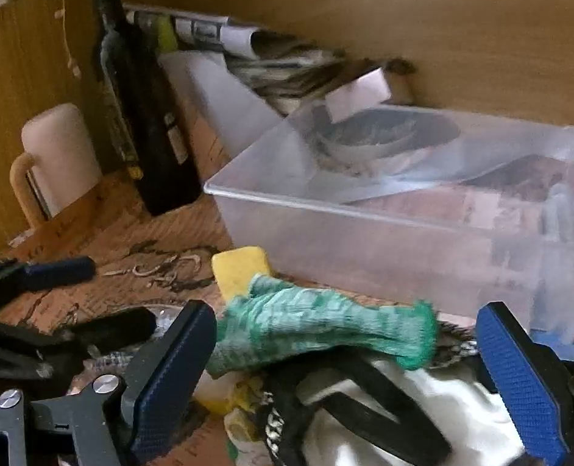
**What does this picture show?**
It shows a gripper over a heap of cloth on a wooden surface, with a clear plastic bin, a dark bottle and a pale mug behind it.

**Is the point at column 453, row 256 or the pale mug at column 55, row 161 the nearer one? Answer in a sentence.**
When the point at column 453, row 256 and the pale mug at column 55, row 161 are compared by distance to the camera, the closer is the point at column 453, row 256.

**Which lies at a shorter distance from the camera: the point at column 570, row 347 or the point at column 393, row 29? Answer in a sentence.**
Between the point at column 570, row 347 and the point at column 393, row 29, the lens is nearest to the point at column 570, row 347.

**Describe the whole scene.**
A gripper's dark fingers reach in from the left and right edges around a bunched pile of green, white, black and yellow material. Behind the pile is a clear plastic bin on a brown wooden surface. Farther back on the left are a pale mug, a dark bottle and what looks like a stack of folded papers.

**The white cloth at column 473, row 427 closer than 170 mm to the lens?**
Yes.

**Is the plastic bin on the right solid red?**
No, the plastic bin is clear and see-through.

